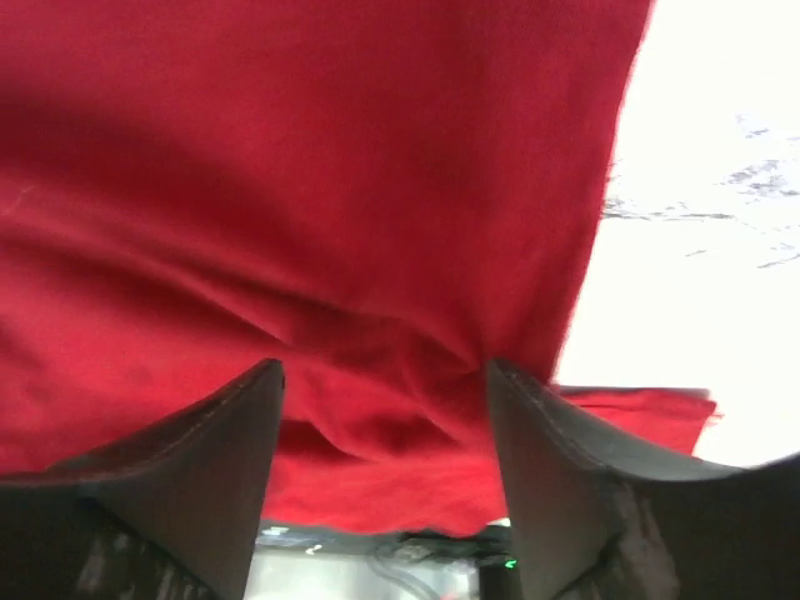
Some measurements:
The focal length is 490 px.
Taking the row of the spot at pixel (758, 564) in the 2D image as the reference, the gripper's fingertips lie above it.
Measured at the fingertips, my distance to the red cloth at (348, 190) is 0.055 m.
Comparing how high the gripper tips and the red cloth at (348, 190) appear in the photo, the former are lower.
